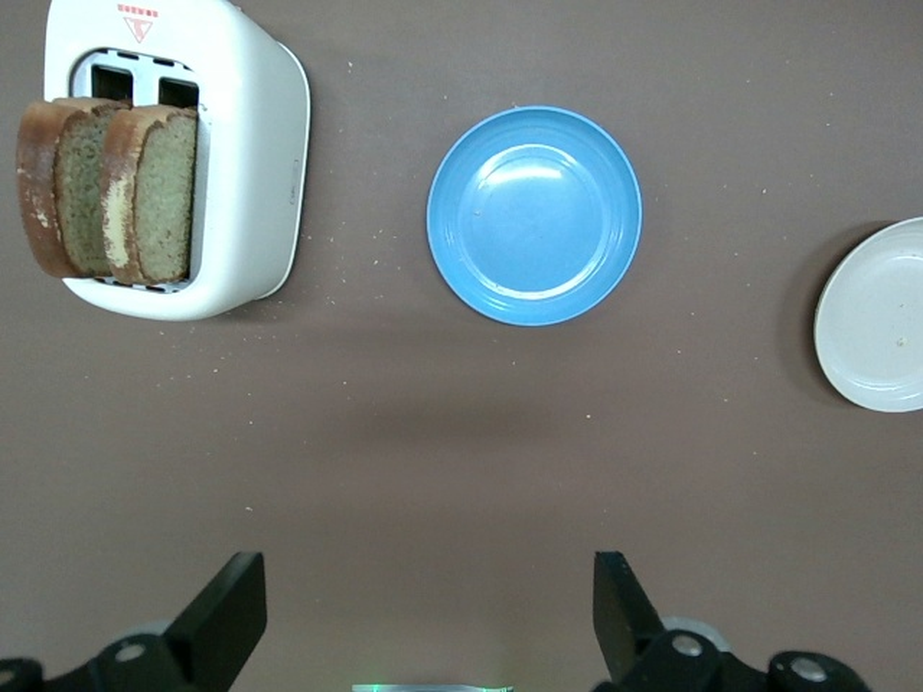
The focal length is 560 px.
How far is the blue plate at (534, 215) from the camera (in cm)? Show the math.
Real size ≈ 19.6 cm
Edges: (534, 107), (534, 325)
Size in pixels = 325 - 107 = 218 px
Depth = focal length · real size / size in pixels = 560 · 19.6 / 218 = 50.3 cm
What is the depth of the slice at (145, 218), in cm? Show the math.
Real size ≈ 10.3 cm
Edges: (141, 284), (152, 106)
Size in pixels = √((152 - 141)² + (284 - 106)²) = 178 px
Depth = focal length · real size / size in pixels = 560 · 10.3 / 178 = 32.4 cm
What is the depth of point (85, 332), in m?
0.552
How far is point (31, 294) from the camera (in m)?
0.541
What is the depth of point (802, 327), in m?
0.574
